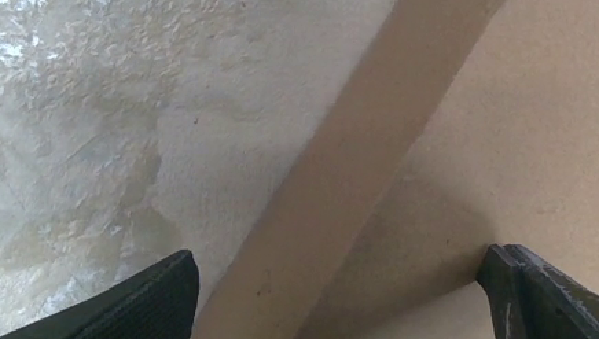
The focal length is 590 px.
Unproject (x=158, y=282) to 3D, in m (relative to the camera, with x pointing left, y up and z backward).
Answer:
(0.029, -0.024, -0.129)

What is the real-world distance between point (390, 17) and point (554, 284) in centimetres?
10.9

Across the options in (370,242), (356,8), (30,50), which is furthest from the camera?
(356,8)

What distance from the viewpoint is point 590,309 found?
99mm

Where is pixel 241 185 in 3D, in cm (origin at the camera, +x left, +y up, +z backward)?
(1.8, -0.5, -18.9)

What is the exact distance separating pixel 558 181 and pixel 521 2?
4.8cm

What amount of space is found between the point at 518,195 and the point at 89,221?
4.74 inches

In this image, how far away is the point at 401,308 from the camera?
14.3cm

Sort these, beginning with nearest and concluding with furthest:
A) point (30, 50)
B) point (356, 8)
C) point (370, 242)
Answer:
point (370, 242)
point (30, 50)
point (356, 8)

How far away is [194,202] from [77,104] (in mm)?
43

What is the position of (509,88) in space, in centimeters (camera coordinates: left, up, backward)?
(-5.1, 2.0, -13.9)

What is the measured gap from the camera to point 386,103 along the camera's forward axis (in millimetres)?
159

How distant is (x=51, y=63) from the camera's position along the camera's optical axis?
0.17 metres

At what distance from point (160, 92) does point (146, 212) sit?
36 mm

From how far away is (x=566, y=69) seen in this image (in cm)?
14.2

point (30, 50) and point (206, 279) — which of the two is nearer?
point (30, 50)

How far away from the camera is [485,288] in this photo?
0.15 metres

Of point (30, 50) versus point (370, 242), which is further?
point (30, 50)

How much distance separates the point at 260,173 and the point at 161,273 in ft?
0.21

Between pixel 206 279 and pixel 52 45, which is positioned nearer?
pixel 52 45

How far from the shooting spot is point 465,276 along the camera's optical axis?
146 millimetres

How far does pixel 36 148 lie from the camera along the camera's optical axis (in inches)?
6.74

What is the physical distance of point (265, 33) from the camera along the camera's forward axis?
7.15 inches
